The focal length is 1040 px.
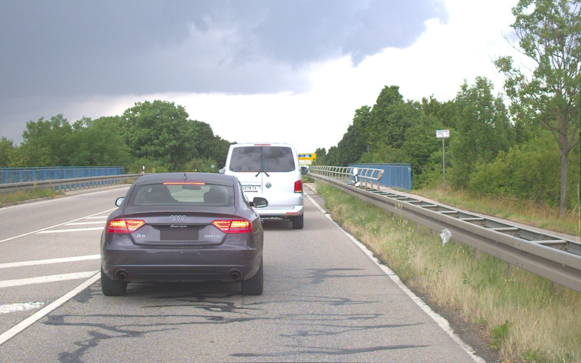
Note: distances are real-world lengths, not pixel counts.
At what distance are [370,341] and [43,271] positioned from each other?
278 inches

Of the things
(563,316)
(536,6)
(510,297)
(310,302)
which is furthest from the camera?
(536,6)

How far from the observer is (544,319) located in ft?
28.6

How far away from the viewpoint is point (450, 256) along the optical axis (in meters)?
13.8

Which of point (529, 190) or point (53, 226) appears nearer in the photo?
point (53, 226)

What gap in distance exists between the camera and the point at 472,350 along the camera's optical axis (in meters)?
8.51

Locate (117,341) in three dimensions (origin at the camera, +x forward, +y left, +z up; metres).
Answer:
(8.88, 1.46, -1.39)

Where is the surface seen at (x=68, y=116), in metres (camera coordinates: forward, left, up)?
(76.22, 16.16, 4.45)

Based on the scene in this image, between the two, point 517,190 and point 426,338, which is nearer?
point 426,338

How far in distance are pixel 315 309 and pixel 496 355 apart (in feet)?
9.59

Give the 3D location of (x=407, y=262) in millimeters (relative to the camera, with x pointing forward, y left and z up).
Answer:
(12936, -1483, -1050)

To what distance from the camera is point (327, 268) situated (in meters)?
15.0

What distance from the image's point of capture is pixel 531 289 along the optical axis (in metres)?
10.5

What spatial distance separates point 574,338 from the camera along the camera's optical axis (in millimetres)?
7712

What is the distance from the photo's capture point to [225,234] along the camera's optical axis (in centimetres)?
1092

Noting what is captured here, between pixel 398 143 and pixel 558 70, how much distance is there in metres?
54.4

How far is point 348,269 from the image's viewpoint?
15.0 metres

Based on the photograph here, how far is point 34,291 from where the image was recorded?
40.3 feet

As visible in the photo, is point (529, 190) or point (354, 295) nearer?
point (354, 295)

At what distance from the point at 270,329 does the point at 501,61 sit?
63.1 ft

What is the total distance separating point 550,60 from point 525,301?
18048 mm

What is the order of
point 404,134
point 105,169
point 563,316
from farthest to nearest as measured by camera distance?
point 404,134
point 105,169
point 563,316

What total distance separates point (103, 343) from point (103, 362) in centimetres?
89
